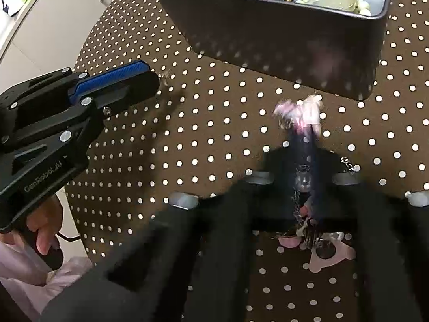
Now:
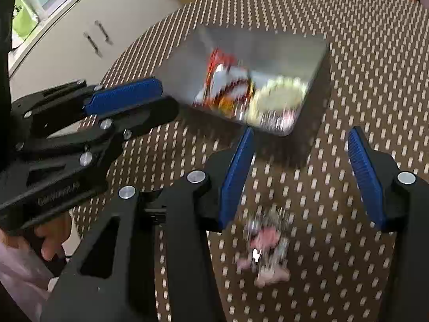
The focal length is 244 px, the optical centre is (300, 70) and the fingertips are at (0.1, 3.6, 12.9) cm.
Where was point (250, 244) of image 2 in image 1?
[300, 211]
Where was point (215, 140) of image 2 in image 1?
[243, 62]
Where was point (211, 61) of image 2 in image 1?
out of view
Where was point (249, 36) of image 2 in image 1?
out of view
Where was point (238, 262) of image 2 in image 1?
[280, 239]
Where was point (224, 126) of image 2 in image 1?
[261, 31]
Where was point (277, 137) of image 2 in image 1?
[354, 25]
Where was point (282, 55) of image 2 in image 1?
out of view
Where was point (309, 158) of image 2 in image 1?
[375, 85]
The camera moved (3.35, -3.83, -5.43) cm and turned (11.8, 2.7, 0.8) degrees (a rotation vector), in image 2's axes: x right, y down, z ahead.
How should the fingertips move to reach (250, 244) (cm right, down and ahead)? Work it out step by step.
In image 1: (300, 211)
Lens distortion: too large to triangulate
Depth ~ 14.9 cm
Right of the camera ~ -3.8 cm
Down from the camera ~ 13.3 cm
From the fingertips = (right, down, depth) - fingertips = (-3.8, 13.3, 14.9) - (0.1, 3.6, 12.9) = (-3.9, 9.7, 2.0) cm
Between the fingers? no
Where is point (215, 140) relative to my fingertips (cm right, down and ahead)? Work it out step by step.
In image 1: (243, 62)
Lens distortion: too large to triangulate
Depth ~ 21.3 cm
Right of the camera ~ -8.0 cm
Down from the camera ~ 6.6 cm
From the fingertips = (right, down, depth) - fingertips = (-8.0, 6.6, 21.3) - (0.1, 3.6, 12.9) = (-8.1, 3.0, 8.4) cm
Between the fingers? no
